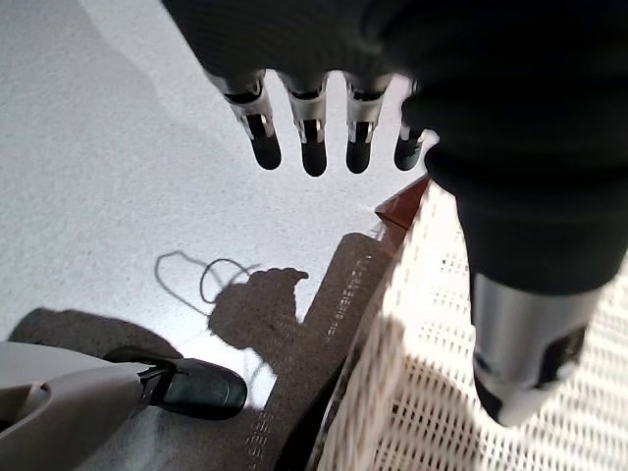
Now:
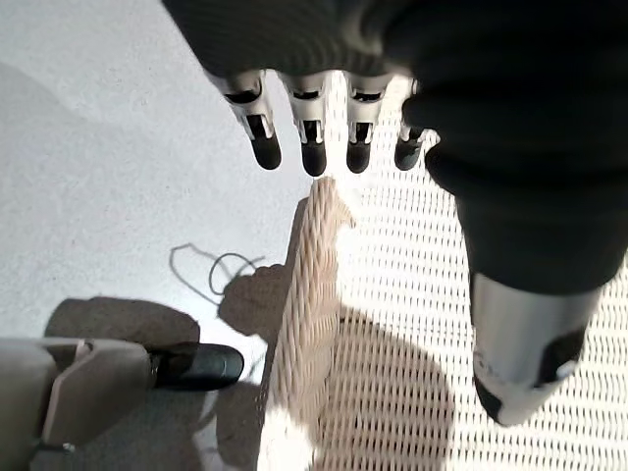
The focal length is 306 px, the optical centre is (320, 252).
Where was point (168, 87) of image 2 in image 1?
hidden
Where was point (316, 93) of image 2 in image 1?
on the gripper
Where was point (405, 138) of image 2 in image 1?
on the gripper
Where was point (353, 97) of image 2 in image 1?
on the gripper
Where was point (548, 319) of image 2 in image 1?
on the gripper
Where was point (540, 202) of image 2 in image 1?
on the gripper
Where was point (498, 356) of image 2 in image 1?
on the gripper
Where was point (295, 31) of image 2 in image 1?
on the gripper
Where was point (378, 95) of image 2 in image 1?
on the gripper
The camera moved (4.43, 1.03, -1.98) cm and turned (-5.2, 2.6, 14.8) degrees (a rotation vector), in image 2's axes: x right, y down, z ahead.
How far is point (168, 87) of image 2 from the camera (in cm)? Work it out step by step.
Match in image 1: hidden, so can't triangulate
Estimated depth ≈ 52.2 cm
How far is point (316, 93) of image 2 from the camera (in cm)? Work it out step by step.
Match in image 1: it moves with the camera, so can't triangulate
Estimated depth ≈ 13.5 cm
